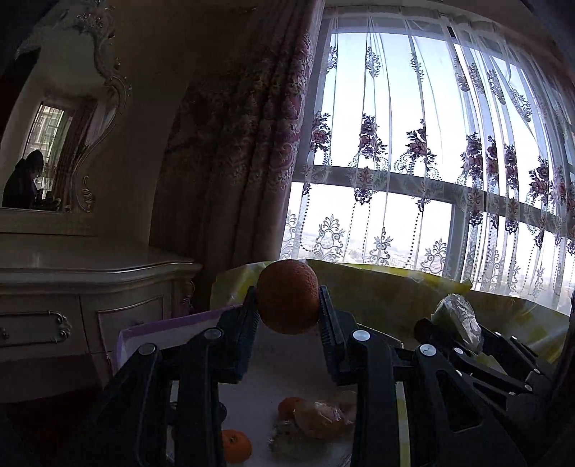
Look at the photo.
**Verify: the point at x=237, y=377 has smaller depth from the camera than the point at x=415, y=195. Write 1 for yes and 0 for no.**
1

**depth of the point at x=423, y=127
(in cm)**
Approx. 61.0cm

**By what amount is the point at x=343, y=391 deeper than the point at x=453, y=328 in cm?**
Approx. 19.1cm

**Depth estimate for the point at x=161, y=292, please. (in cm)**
Approx. 51.1cm

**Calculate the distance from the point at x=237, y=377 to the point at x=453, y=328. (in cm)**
Approx. 14.0cm

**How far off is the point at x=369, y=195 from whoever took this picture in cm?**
Approx. 70.6cm

